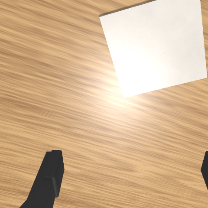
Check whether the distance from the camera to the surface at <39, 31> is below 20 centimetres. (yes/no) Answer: No
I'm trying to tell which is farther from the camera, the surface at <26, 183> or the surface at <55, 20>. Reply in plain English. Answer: Farther: the surface at <26, 183>
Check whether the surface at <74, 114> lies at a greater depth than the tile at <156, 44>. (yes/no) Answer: Yes
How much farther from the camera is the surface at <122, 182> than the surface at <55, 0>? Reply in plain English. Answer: 15.5 centimetres behind.
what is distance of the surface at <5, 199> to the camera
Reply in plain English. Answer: Depth: 45.7 centimetres.
